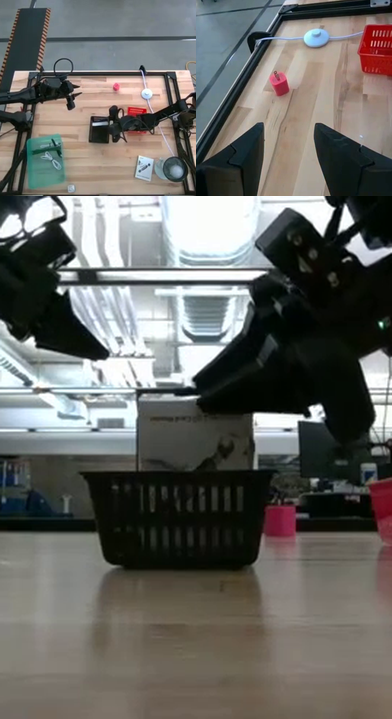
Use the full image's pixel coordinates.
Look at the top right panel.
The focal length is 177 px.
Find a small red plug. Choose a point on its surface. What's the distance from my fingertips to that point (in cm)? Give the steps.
Where the fingertips would meet: pixel (290, 130), depth ~ 11.0 cm
Small red plug: pixel (279, 83), depth ~ 37.9 cm
Ahead = object depth - fingertip depth = 37.9 - 11.0 = 26.9 cm
Right of the fingertips ~ 0.2 cm
Down from the fingertips ~ -5.4 cm
Total distance = sqrt(ahead**2 + right**2 + down**2) = sqrt(26.9**2 + 0.2**2 + (-5.4)**2) = 27.4 cm
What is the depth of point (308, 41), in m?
0.490
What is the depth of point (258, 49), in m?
0.529
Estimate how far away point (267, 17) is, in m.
2.824
